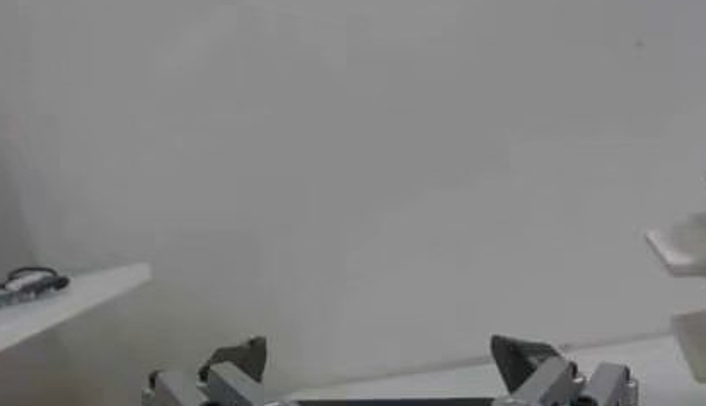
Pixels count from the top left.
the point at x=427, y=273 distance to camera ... 0.674 m
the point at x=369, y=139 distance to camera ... 0.668 m
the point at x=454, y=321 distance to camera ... 0.676 m
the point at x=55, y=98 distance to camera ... 0.738 m
